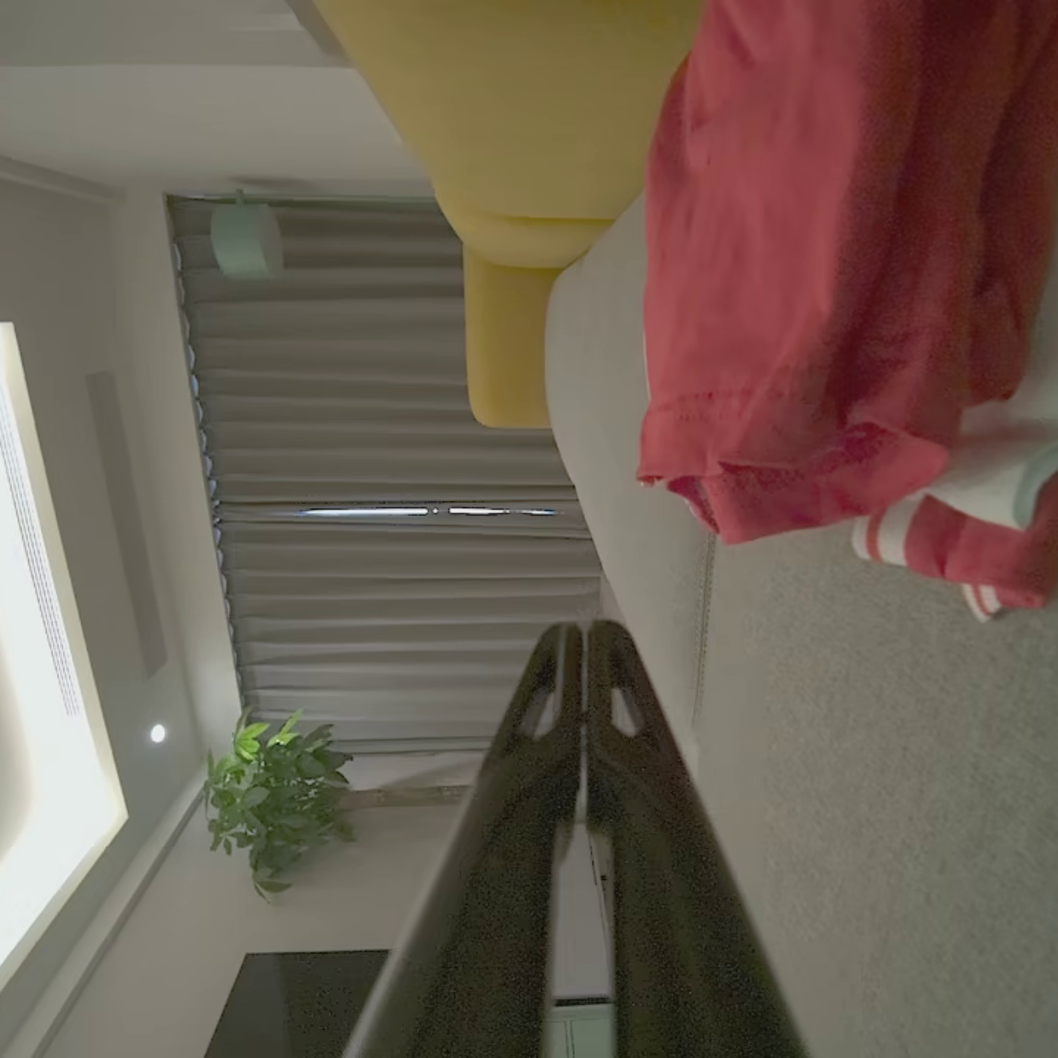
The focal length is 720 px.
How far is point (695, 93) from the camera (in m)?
0.223
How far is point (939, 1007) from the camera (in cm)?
18.7
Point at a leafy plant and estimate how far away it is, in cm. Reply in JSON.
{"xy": [278, 783], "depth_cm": 332.7}
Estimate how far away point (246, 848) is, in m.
3.464
